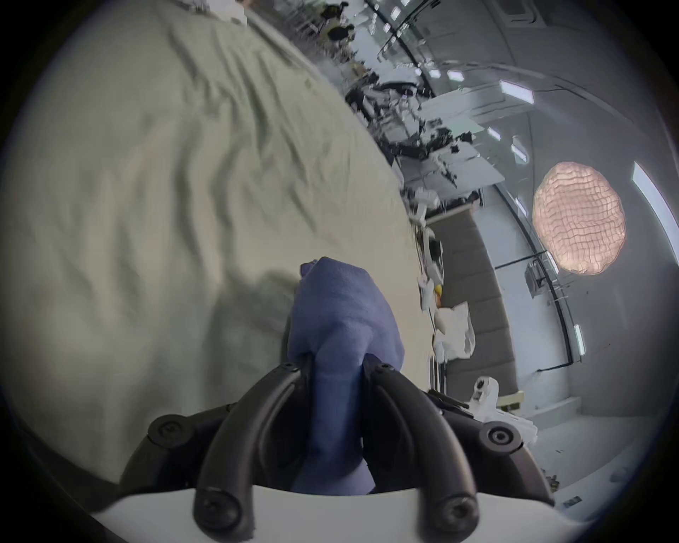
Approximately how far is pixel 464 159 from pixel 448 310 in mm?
3401

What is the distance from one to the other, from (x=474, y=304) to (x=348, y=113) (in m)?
1.05

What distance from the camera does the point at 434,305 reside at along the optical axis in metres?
0.87

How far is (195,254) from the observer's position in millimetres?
118

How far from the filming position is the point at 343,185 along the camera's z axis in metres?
0.35

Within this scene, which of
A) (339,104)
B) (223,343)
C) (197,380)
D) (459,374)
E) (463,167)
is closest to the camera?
(197,380)

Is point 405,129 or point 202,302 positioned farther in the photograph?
point 405,129

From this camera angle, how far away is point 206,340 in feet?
0.36

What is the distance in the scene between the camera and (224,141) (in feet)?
0.49

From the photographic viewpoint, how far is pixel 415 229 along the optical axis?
939 millimetres

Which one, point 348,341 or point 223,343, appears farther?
point 223,343

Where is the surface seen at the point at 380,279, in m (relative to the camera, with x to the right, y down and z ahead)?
(0.079, 0.013, 0.386)

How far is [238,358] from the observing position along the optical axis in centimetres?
12.6

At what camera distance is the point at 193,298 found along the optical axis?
0.11 metres

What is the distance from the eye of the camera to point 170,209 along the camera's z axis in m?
0.10

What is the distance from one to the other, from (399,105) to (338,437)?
4.42 metres

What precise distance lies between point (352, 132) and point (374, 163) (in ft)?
0.49

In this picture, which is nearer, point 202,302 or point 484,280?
point 202,302

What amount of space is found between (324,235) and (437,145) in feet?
9.16

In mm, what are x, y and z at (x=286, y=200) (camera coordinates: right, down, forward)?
(-60, -82, 214)

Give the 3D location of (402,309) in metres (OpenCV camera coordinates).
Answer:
(0.149, 0.090, 0.461)

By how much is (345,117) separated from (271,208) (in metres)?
0.61

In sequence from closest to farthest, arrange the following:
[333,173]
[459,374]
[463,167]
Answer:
[333,173], [459,374], [463,167]
